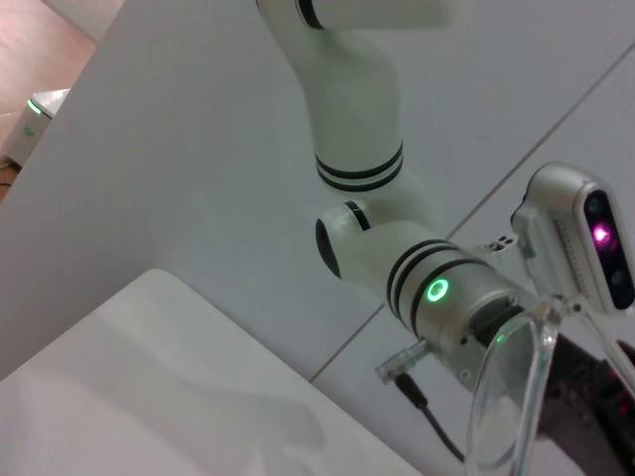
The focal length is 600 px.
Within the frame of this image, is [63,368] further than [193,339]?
No

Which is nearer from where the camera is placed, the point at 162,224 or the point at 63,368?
the point at 63,368

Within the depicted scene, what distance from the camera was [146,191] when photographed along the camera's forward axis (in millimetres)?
647

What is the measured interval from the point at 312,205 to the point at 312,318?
0.435ft

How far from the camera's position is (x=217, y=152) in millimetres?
626

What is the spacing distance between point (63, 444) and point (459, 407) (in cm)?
44.0

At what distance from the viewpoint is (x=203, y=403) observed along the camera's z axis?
0.536 meters

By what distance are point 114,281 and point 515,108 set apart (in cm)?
46.7

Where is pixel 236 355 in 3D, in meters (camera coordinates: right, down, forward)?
(-0.091, 0.121, 0.625)

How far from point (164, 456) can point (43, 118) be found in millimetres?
1770

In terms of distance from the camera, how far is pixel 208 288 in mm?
675

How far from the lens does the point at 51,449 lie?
0.399 m

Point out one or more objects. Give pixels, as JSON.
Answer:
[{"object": "clear lens", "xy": [511, 396]}]

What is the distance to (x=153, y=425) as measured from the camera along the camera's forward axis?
0.476 metres

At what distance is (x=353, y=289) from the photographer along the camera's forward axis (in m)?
0.663

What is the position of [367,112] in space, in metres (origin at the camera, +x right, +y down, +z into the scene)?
(0.028, -0.082, 0.389)

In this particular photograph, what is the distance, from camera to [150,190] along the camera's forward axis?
64.6 centimetres
